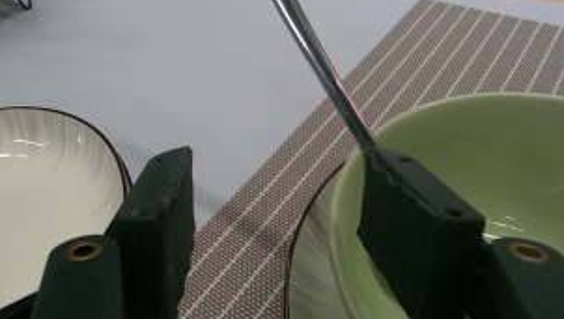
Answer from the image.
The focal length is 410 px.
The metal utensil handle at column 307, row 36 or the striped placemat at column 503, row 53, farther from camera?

The striped placemat is the more distant one.

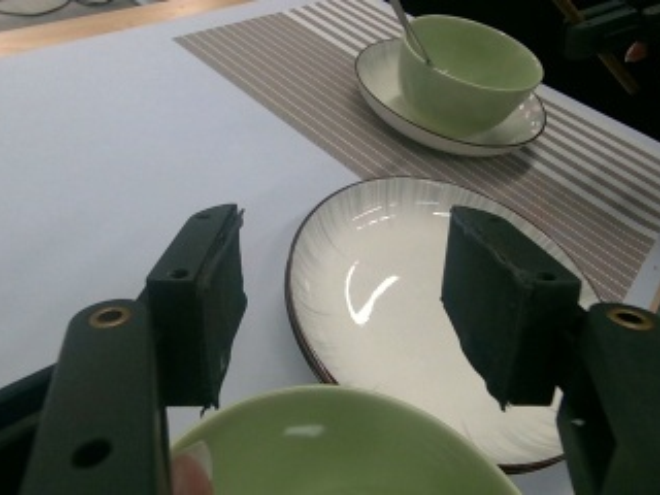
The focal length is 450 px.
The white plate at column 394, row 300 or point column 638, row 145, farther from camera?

Point column 638, row 145 is the more distant one.

